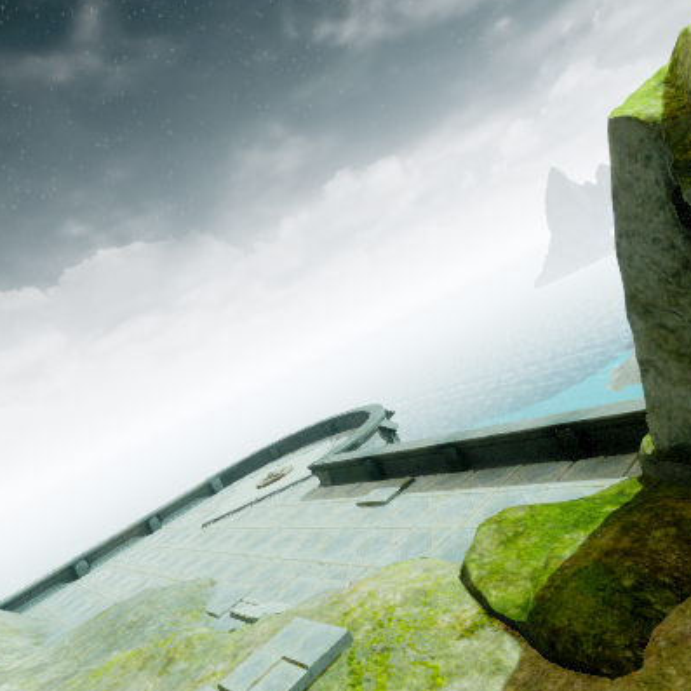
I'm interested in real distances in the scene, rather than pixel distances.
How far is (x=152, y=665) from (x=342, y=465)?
9.46 m

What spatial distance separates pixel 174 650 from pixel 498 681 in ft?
25.2

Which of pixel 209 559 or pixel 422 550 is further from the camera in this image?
pixel 209 559

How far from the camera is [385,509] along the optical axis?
15765 mm

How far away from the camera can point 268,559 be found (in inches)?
644

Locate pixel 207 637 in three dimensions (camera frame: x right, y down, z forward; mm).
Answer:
(-2782, 5740, 11743)

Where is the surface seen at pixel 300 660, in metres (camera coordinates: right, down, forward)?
(-0.68, 4.45, 8.55)

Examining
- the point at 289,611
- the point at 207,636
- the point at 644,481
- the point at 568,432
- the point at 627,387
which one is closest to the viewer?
the point at 644,481

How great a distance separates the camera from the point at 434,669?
7341 millimetres

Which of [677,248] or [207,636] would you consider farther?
[207,636]

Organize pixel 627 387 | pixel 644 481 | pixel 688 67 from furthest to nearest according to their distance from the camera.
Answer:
pixel 627 387
pixel 644 481
pixel 688 67

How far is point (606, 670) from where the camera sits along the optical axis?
5.99 metres

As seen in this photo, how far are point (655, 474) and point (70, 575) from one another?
26113mm

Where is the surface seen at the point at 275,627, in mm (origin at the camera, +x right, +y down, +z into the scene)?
(-1274, 4935, 10505)

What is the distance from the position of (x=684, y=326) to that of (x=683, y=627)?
3789mm

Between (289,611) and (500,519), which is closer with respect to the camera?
(500,519)

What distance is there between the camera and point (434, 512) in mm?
13889

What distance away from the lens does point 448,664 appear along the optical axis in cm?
731

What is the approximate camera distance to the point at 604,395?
52011 millimetres

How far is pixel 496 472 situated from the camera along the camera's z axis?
14.4m

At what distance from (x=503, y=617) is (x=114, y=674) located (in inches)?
346

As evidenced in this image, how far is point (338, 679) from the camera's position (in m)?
8.09

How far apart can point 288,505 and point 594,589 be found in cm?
1548
